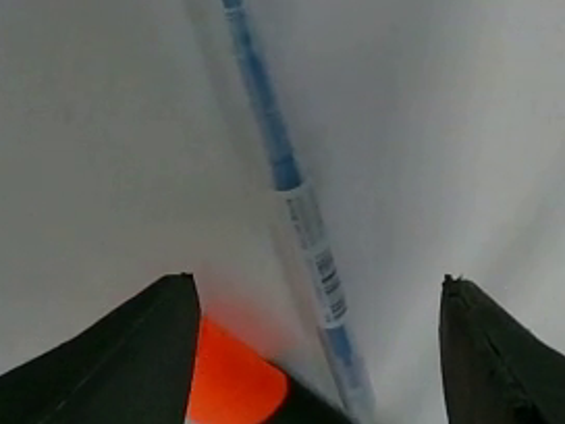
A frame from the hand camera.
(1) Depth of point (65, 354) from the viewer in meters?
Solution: 0.106 m
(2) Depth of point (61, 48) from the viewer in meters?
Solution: 0.149 m
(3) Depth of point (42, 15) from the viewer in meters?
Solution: 0.144 m
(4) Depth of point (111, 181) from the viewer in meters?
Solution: 0.172 m
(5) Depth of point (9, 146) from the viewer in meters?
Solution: 0.164 m
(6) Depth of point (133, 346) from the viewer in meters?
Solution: 0.112 m
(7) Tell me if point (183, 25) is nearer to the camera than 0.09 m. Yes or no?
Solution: No
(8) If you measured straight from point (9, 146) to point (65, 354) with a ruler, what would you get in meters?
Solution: 0.071 m
